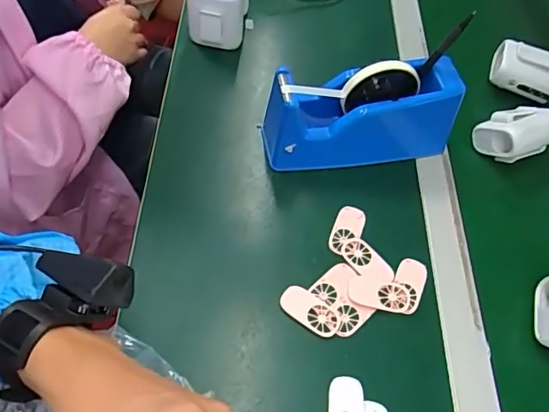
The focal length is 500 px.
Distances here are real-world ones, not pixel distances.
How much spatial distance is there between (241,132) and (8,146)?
264mm

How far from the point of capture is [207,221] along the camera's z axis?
50.9 cm

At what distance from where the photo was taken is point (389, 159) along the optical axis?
0.56 meters

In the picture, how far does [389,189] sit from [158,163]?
255 millimetres

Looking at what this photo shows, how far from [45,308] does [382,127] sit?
0.36 m

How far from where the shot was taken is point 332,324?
452 mm

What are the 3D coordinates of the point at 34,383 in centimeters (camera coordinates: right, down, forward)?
(-13.6, 10.1, 28.5)

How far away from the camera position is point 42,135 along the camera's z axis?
59.2 cm

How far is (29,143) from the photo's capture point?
587 mm

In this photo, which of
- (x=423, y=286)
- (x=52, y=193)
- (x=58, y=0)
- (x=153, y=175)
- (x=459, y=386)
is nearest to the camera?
(x=459, y=386)

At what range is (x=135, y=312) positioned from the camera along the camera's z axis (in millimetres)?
460

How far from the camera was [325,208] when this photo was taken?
0.52 m

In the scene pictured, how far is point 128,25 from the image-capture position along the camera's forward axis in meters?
0.68

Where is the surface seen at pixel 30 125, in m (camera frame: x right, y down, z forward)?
(-0.288, -0.095, 0.592)

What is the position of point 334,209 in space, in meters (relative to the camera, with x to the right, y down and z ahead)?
(0.063, 0.003, 0.524)

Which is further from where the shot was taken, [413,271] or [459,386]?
[413,271]

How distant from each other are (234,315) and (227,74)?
1.061 ft

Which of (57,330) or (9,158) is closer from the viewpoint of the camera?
(57,330)

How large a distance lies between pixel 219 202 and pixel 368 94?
0.19 metres

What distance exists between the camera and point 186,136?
1.842 feet

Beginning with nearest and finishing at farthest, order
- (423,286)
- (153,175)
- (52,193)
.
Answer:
1. (423,286)
2. (153,175)
3. (52,193)

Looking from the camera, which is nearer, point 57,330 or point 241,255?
point 57,330

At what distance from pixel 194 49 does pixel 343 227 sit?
0.32 meters
